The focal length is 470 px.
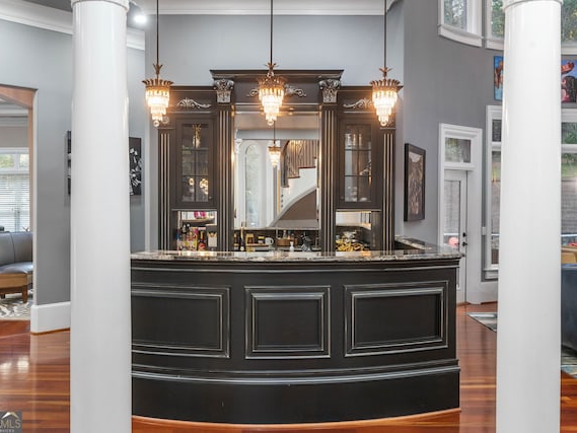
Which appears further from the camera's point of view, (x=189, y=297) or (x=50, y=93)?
(x=50, y=93)

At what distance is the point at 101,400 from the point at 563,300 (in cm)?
460

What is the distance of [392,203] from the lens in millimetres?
5255

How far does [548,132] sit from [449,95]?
202 inches

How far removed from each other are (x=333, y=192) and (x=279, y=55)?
175cm

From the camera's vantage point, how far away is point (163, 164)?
5227 millimetres

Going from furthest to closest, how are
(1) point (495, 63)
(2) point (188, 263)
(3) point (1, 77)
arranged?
(1) point (495, 63) → (3) point (1, 77) → (2) point (188, 263)

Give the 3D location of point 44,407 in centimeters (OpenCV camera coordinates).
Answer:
(-171, 133, 330)

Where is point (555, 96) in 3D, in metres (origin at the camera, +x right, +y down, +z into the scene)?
(1.00, -0.45, 1.80)

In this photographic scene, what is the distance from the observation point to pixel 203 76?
5561 mm

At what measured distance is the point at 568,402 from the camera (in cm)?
348

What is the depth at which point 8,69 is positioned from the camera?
524 centimetres

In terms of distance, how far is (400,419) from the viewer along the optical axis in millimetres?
3171

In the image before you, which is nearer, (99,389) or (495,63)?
(99,389)

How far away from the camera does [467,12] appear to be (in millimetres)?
6924

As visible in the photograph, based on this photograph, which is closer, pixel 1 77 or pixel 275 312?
pixel 275 312

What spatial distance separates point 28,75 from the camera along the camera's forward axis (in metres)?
5.38

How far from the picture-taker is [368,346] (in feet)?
10.4

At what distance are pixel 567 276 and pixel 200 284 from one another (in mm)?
3664

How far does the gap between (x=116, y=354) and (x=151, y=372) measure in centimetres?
146

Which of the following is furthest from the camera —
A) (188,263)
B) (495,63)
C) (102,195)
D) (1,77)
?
(495,63)

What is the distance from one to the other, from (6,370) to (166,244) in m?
1.91

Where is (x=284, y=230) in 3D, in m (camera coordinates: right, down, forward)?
(-0.05, 0.16, 5.34)
